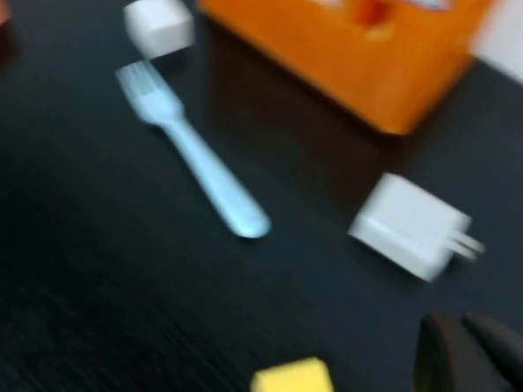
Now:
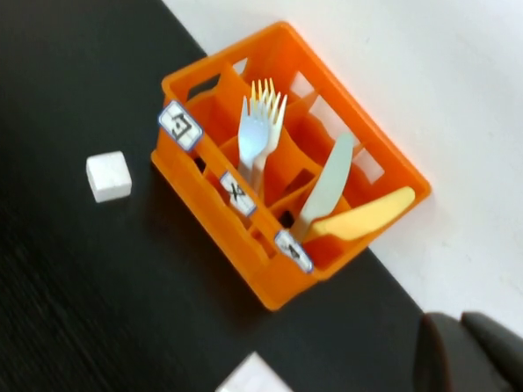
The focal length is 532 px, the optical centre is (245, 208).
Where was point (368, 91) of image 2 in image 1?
out of view
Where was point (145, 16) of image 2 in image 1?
out of view
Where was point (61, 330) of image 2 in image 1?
[151, 189]
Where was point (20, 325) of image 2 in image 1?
[103, 189]
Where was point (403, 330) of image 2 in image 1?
out of view
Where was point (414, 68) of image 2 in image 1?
out of view
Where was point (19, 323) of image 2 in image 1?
[102, 188]
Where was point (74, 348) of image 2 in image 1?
[171, 206]
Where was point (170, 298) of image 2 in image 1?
[272, 143]
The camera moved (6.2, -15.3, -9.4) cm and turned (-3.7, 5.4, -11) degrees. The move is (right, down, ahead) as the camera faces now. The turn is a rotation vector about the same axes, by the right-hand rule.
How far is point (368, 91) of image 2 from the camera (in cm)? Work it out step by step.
Same point in image 1: out of view, so can't triangulate
Depth: about 45.5 cm
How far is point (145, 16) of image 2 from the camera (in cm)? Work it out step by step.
Same point in image 1: out of view, so can't triangulate
Depth: about 58.7 cm
